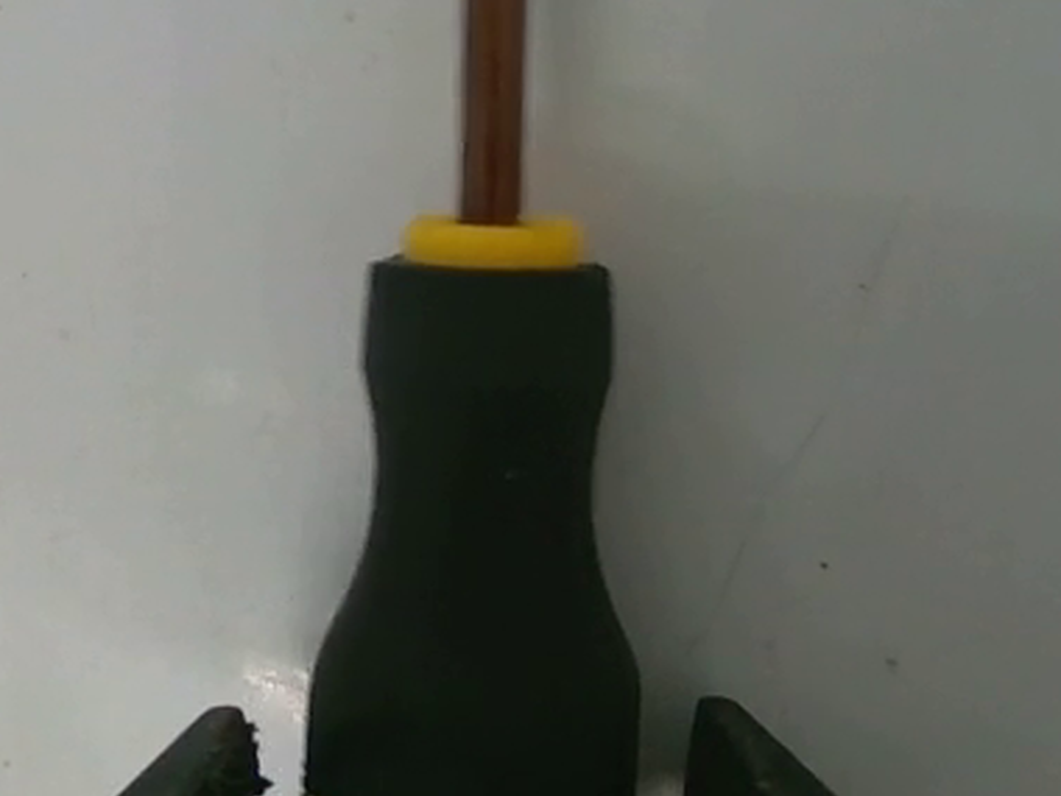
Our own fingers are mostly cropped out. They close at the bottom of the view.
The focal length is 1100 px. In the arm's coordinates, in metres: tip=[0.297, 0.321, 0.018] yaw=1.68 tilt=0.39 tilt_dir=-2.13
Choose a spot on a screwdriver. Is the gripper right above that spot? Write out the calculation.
Screwdriver: pixel (473, 688)
Where the gripper would land: (472, 766)
Error right in the picture ≈ 0.004 m
Error up in the picture ≈ 0.014 m
Picture right, in the arm's axes = (cos(yaw), sin(yaw)) = (cos(1.68), sin(1.68)) = (-0.109, 0.994)
Picture up, in the arm's axes = (-sin(yaw), cos(yaw)) = (-0.994, -0.109)
Move = error right · picture right + error up · picture up = 0.004 · (-0.109, 0.994) + 0.014 · (-0.994, -0.109) = (-0.014, 0.002) m
New position = tip + move = (0.297, 0.321) + (-0.014, 0.002) = (0.283, 0.323) m
Distance to move = √((-0.014)² + 0.002²) = 0.014 m
Lined up (within 0.02 m)? 0.014 < 0.02, so yes
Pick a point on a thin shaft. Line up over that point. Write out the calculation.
Thin shaft: pixel (490, 107)
Where the gripper would land: (472, 766)
Error right in the picture ≈ 0.000 m
Error up in the picture ≈ 0.055 m
Picture right, in the arm's axes = (cos(yaw), sin(yaw)) = (cos(1.68), sin(1.68)) = (-0.109, 0.994)
Picture up, in the arm's axes = (-sin(yaw), cos(yaw)) = (-0.994, -0.109)
Move = error right · picture right + error up · picture up = 0.000 · (-0.109, 0.994) + 0.055 · (-0.994, -0.109) = (-0.055, -0.006) m
New position = tip + move = (0.297, 0.321) + (-0.055, -0.006) = (0.242, 0.315) m
Distance to move = √((-0.055)² + (-0.006)²) = 0.055 m
Lined up before moving (within 0.02 m)? 0.055 ≥ 0.02, so no
